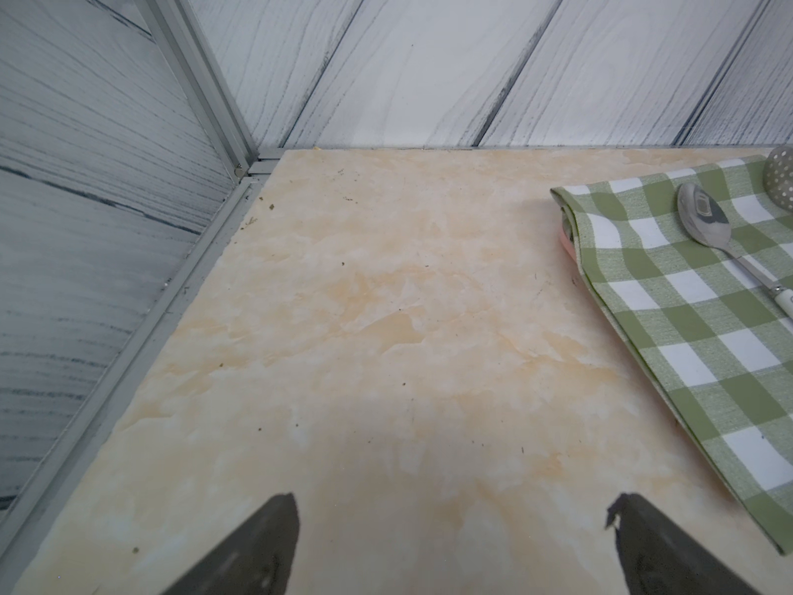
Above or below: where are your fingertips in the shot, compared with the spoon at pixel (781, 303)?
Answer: The fingertips appear below the spoon at pixel (781, 303) in the shot.
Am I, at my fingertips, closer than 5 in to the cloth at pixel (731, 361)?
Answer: no
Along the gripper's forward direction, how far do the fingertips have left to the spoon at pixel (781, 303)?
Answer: Estimated 4.8 in.
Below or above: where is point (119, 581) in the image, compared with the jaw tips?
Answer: Point (119, 581) appears below the jaw tips in the image.
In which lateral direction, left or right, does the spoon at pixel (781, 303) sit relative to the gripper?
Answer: Right, that's it.
